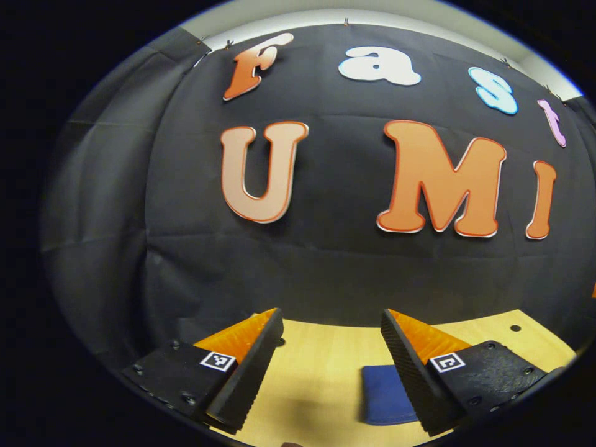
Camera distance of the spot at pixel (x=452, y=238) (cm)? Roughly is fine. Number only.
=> 42
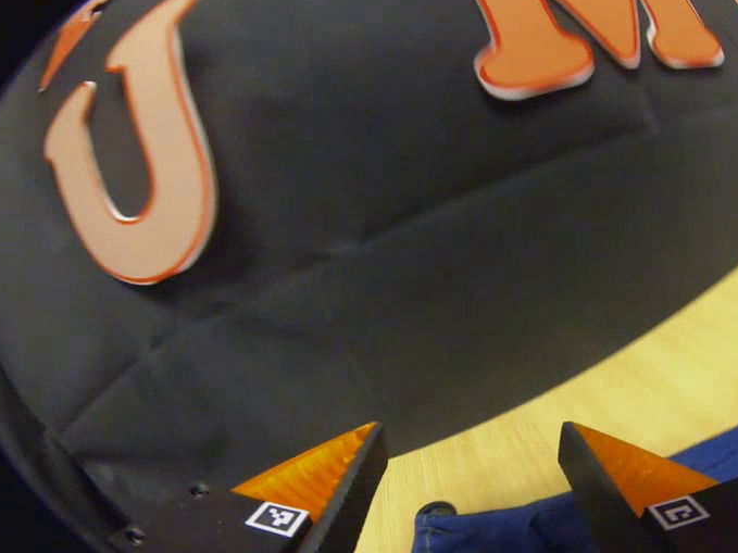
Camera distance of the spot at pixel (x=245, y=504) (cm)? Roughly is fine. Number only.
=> 7
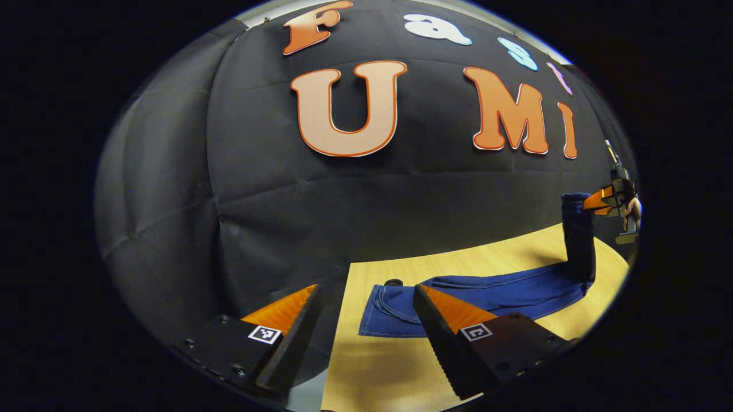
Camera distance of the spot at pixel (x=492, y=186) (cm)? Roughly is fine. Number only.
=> 49
